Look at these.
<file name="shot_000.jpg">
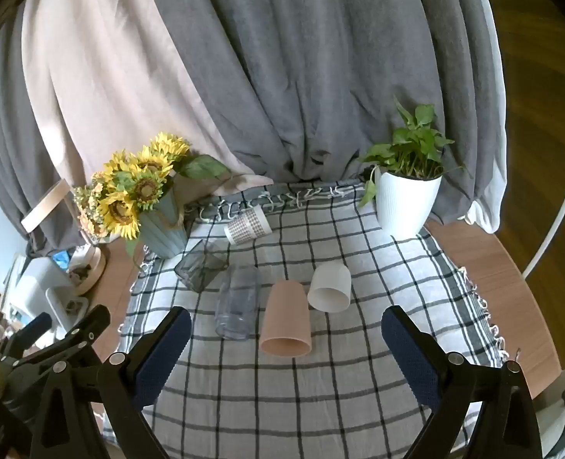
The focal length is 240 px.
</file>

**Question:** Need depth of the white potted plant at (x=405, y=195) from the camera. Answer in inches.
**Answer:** 15.2

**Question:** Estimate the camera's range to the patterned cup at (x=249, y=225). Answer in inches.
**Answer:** 19.6

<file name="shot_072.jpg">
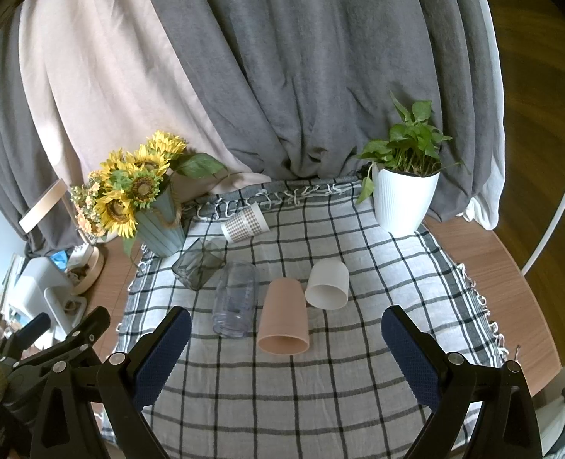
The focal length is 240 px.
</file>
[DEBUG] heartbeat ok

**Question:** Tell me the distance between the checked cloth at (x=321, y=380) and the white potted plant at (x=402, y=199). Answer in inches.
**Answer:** 13.3

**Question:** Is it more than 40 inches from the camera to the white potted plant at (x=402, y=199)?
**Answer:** nope

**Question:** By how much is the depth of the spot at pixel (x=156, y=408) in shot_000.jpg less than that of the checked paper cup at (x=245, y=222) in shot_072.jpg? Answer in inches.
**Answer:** 9.0

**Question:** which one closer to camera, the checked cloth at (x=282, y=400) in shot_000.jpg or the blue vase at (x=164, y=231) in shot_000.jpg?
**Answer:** checked cloth

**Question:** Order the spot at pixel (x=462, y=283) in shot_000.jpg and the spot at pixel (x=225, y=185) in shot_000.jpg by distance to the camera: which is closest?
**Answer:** spot at pixel (x=462, y=283) in shot_000.jpg

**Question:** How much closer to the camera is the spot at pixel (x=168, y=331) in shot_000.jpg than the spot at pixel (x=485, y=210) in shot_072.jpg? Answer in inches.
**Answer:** 13.9

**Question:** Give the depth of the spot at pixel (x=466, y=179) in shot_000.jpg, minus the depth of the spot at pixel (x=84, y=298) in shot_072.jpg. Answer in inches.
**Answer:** -2.8

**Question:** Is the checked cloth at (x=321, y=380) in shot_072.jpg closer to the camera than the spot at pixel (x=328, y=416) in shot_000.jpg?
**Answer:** nope

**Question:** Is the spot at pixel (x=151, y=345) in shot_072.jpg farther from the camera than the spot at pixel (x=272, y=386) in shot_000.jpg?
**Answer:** nope

